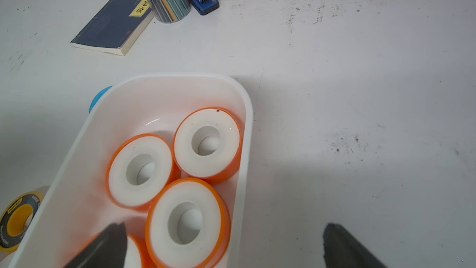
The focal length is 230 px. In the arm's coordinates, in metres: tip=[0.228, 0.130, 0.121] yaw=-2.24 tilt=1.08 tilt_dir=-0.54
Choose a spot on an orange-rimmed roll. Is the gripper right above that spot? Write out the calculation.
Orange-rimmed roll: pixel (189, 218)
Going straight down, the gripper lands at: (239, 248)
Offset right in the image ~ -0.055 m
Offset up in the image ~ 0.027 m
Image right, in the arm's axes = (cos(yaw), sin(yaw)) = (cos(-2.24), sin(-2.24)) = (-0.620, -0.784)
Image up, in the arm's axes = (-sin(yaw), cos(yaw)) = (0.784, -0.620)
Move = offset right * image right + offset up * image up = -0.055 * (-0.620, -0.784) + 0.027 * (0.784, -0.620) = (0.055, 0.026) m
Target = tip + move = (0.228, 0.130) + (0.055, 0.026) = (0.283, 0.156) m
Length of the move = sqrt(0.055**2 + 0.026**2) = 0.061 m
Lined up (within 0.02 m)? 0.061 >= 0.02, so no
